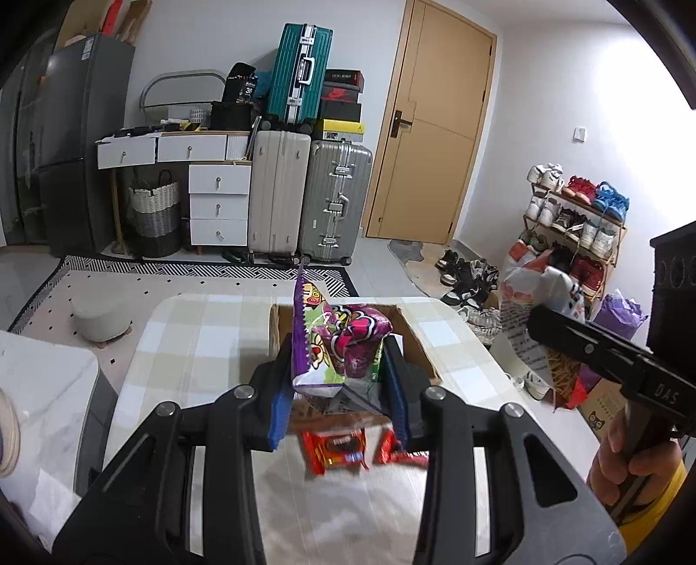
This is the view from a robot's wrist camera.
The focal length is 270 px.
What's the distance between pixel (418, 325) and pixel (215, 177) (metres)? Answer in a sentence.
The distance of pixel (418, 325) from pixel (215, 177) is about 1.53 m.
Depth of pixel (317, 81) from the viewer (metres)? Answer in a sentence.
The distance from the camera to pixel (317, 81) is 1.31 m.
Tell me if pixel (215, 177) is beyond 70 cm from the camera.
yes
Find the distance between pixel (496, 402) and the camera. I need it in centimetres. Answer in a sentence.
The camera is separated from pixel (496, 402) by 46 cm.
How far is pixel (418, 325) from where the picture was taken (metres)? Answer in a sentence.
Seen from the camera, pixel (418, 325) lies at a depth of 0.68 m.
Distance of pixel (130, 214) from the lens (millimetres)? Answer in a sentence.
Pixel (130, 214) sits 1610 mm from the camera.
